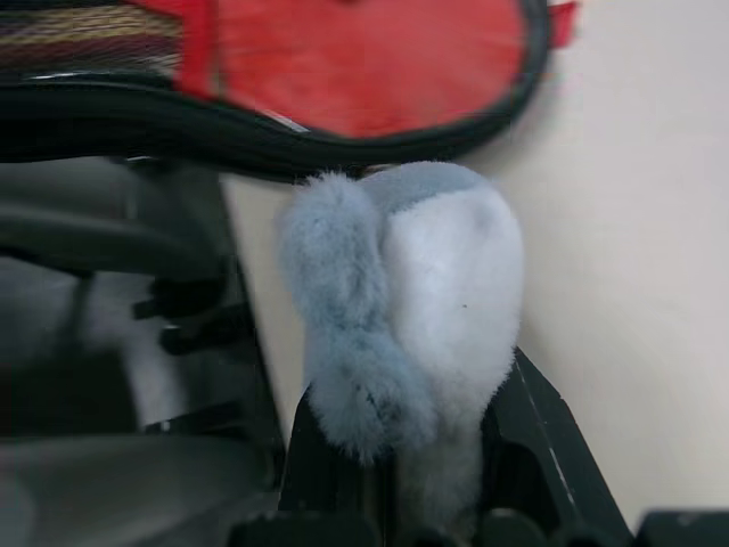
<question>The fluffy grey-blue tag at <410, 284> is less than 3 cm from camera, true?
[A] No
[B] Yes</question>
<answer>[A] No</answer>
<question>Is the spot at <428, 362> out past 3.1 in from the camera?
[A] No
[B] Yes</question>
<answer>[A] No</answer>
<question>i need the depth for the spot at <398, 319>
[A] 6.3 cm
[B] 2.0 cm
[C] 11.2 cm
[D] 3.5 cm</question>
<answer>[A] 6.3 cm</answer>
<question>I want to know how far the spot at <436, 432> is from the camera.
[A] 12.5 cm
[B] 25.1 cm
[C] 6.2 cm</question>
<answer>[C] 6.2 cm</answer>
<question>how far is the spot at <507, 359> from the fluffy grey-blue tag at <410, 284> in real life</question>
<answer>2.0 cm</answer>
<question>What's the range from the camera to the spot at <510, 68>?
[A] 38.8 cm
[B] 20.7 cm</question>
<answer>[B] 20.7 cm</answer>
